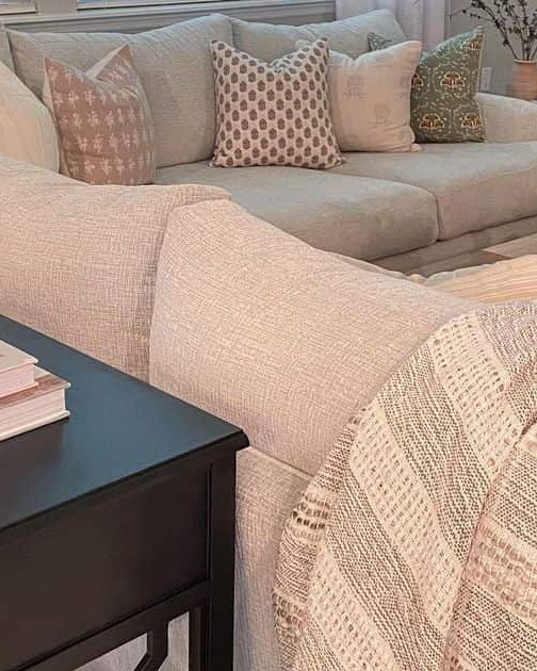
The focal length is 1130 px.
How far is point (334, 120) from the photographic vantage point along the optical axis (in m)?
3.99

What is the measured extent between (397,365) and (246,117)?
8.99ft

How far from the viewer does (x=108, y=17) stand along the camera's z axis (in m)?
4.05

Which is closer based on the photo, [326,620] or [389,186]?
[326,620]

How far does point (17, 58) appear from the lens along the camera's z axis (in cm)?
336

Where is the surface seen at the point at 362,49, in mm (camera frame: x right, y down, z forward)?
(362, -1096, 4264)

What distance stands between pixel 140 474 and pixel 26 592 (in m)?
0.15

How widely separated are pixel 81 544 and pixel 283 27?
3.30 meters

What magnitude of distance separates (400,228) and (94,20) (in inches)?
55.4

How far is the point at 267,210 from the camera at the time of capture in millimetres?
3288

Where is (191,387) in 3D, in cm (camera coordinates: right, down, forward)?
(-9, 6, 133)

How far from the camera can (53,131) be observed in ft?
10.2

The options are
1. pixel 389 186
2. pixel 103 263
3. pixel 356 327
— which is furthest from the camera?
pixel 389 186

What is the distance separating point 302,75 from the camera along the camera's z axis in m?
3.83

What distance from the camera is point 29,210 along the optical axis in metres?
1.53

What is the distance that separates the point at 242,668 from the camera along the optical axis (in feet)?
4.53

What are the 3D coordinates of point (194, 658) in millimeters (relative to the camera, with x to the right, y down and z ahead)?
(-84, 359, 1296)

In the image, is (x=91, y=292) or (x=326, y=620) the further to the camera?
(x=91, y=292)

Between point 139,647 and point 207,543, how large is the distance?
30cm

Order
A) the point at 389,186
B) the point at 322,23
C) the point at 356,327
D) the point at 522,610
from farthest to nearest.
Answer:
the point at 322,23
the point at 389,186
the point at 356,327
the point at 522,610

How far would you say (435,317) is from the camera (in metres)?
1.18

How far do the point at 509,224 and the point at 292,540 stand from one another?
302cm

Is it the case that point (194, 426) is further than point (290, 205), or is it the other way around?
point (290, 205)
